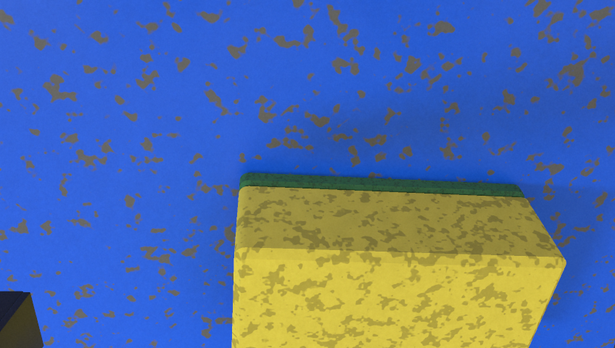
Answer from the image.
**What forward advance puts the fingertips level with the sponge at (388, 264)? Measure in centimeters. Answer in a sentence.**
Measured along the approach axis, the fingertips are short of the sponge at (388, 264) by 4.3 cm.

**how far left-right is the point at (421, 319) relative to the hand
Measure in centimeters. Answer in a sentence.**
Lining my fingers up with the point at (421, 319) takes a sideways move of 2.7 cm right.

**Gripper pointing at the sponge at (388, 264) with under 1 cm of offset from its axis? Answer yes or no.**
No.

